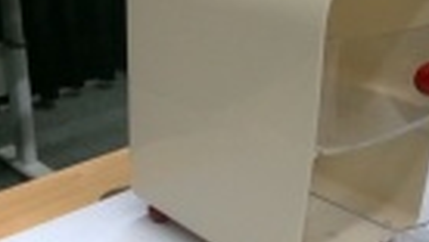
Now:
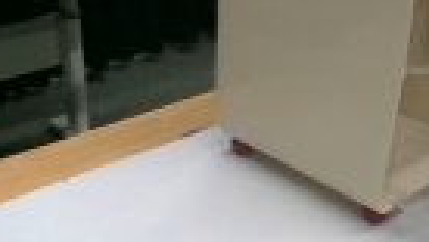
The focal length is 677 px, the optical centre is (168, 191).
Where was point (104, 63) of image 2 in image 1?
[53, 91]
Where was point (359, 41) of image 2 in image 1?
[268, 116]
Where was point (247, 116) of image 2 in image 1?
[161, 184]
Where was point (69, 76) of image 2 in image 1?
[16, 106]
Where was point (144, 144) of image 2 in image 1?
[60, 206]
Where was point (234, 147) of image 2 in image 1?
[151, 214]
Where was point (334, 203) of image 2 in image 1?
out of view
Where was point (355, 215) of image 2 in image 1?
out of view
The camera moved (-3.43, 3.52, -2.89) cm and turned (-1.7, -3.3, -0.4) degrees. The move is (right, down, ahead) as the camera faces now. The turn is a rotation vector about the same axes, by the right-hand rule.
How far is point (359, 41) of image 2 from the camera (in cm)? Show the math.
Same point in image 1: (268, 116)
Lens distortion: small
Corrected for the turn = (268, 116) rotated by (1.7, 3.3, 0.4) degrees = (309, 96)
Disparity in y = 96 - 41 = 55 px
Pixels from centre = 96 - 191 = -95 px
Depth = (focal length * move down - pixels from centre * move ahead) / disparity = (677 * 3.52 - (-95) * (-2.89)) / 55 = (2383.04 - 274.55) / 55 = 2108.49 / 55 = 38.3 cm
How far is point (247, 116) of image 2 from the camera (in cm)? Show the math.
Same point in image 1: (161, 184)
Lens distortion: small
Corrected for the turn = (161, 184) rotated by (1.7, 3.3, 0.4) degrees = (200, 164)
Disparity in y = 164 - 116 = 48 px
Pixels from centre = 164 - 191 = -27 px
Depth = (focal length * move down - pixels from centre * move ahead) / disparity = (677 * 3.52 - (-27) * (-2.89)) / 48 = (2383.04 - 78.03) / 48 = 2305.01 / 48 = 48.0 cm
